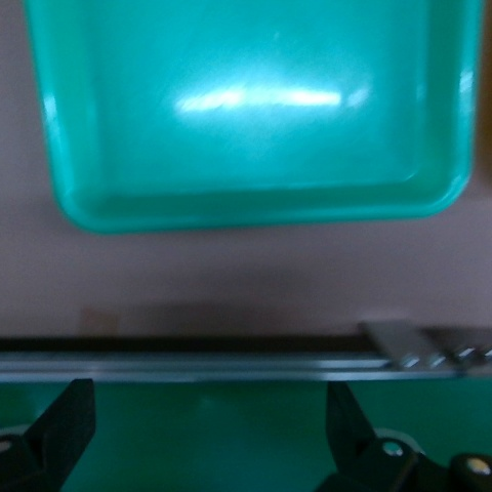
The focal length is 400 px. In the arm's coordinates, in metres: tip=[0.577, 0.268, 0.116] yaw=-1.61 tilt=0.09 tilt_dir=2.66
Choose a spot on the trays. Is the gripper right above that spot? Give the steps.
Trays: pixel (253, 144)
Where the gripper would land: (229, 298)
Error right in the picture ≈ 0.018 m
Error up in the picture ≈ 0.106 m
Picture right, in the arm's axes = (cos(yaw), sin(yaw)) = (cos(-1.61), sin(-1.61)) = (-0.039, -0.999)
Picture up, in the arm's axes = (-sin(yaw), cos(yaw)) = (0.999, -0.039)
Move = error right · picture right + error up · picture up = 0.018 · (-0.039, -0.999) + 0.106 · (0.999, -0.039) = (0.105, -0.022) m
Target = tip + move = (0.577, 0.268) + (0.105, -0.022) = (0.682, 0.246) m
Distance to move = √(0.105² + (-0.022)²) = 0.107 m
Lined up (within 0.02 m)? 0.107 ≥ 0.02, so no
